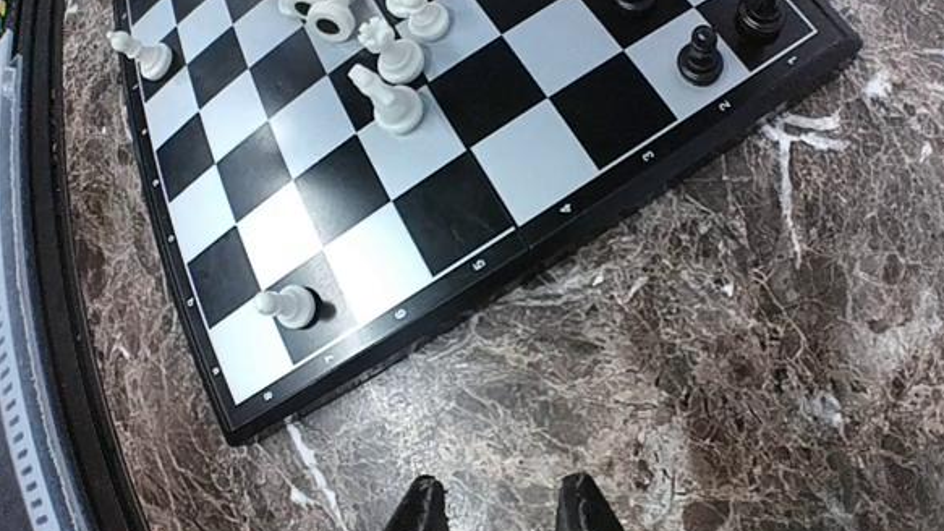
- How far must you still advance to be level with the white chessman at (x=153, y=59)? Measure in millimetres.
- About 179 millimetres
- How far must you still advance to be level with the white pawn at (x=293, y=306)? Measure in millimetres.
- About 89 millimetres
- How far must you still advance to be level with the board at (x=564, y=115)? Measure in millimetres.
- About 118 millimetres
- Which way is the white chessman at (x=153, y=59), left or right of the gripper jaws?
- Left
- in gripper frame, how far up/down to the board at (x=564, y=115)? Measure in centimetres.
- Up: 3.9 centimetres
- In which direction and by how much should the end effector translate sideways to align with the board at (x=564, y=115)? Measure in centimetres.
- Right: 2.1 centimetres
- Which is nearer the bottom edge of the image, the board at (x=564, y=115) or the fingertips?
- The fingertips
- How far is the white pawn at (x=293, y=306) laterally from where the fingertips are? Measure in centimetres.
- Left: 7.2 centimetres
